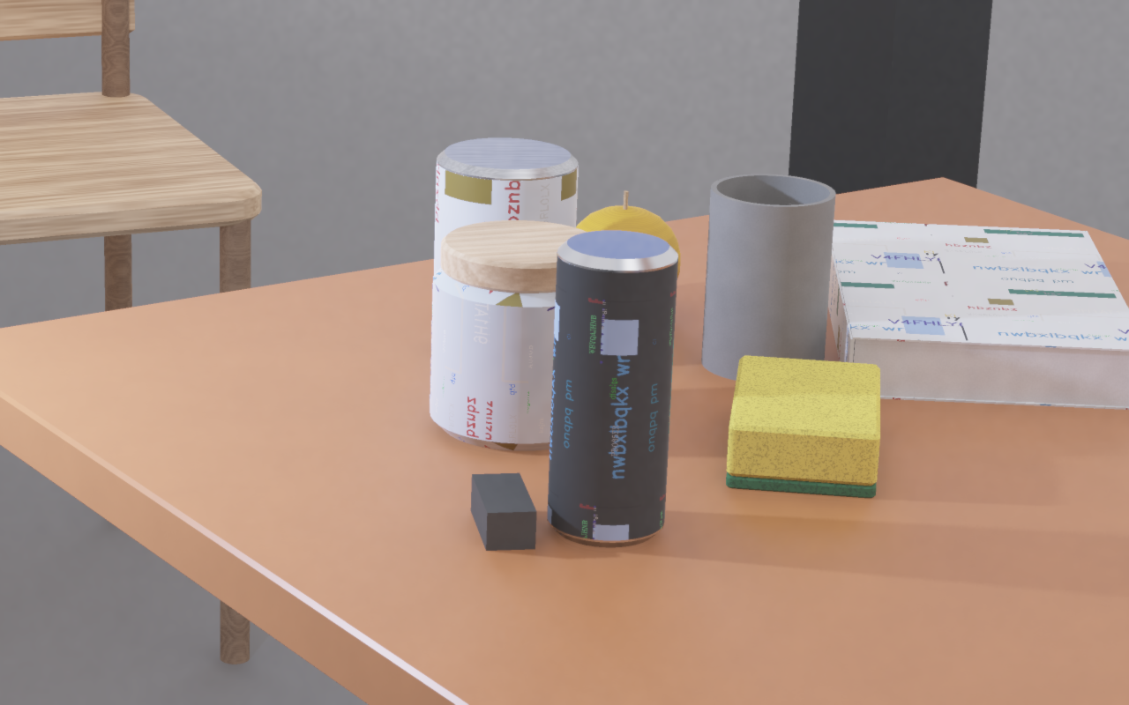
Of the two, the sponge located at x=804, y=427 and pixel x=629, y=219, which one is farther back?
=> When the sponge located at x=804, y=427 and pixel x=629, y=219 are compared by camera distance, the farther is pixel x=629, y=219.
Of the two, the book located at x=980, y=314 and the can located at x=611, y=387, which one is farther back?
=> When the book located at x=980, y=314 and the can located at x=611, y=387 are compared by camera distance, the farther is the book.
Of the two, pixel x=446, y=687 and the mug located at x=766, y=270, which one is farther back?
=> When pixel x=446, y=687 and the mug located at x=766, y=270 are compared by camera distance, the farther is the mug located at x=766, y=270.
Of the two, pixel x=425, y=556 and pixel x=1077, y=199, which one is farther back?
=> When pixel x=425, y=556 and pixel x=1077, y=199 are compared by camera distance, the farther is pixel x=1077, y=199.
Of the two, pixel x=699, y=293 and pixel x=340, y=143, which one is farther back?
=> When pixel x=699, y=293 and pixel x=340, y=143 are compared by camera distance, the farther is pixel x=340, y=143.
